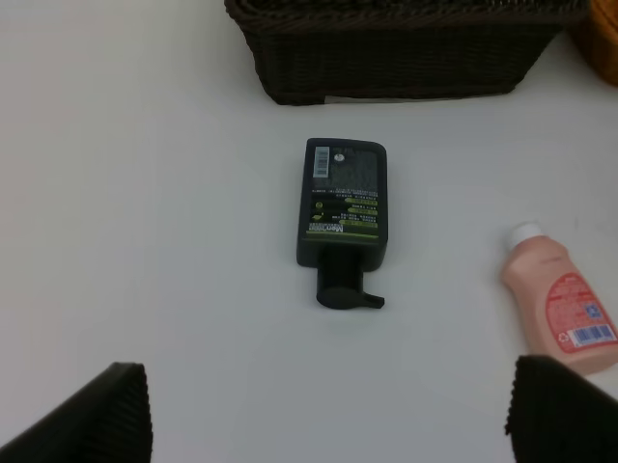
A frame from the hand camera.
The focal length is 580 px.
(1) Estimate how far from the lens the dark basket at pixel (319, 48) is. A rough figure will do.
Solution: 47 centimeters
(2) So how far away from us is the small pink bottle in this picture? A rough figure will do.
Solution: 37 centimeters
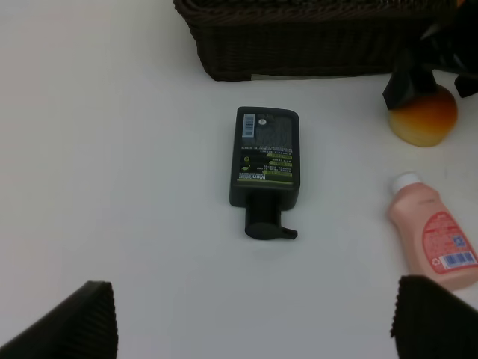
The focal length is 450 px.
(3) Estimate how far from the lens the dark basket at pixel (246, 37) is. A rough figure will do.
Solution: 47 centimeters
(4) So how far away from us is the pink bottle in this picture? A rough figure will do.
Solution: 37 centimeters
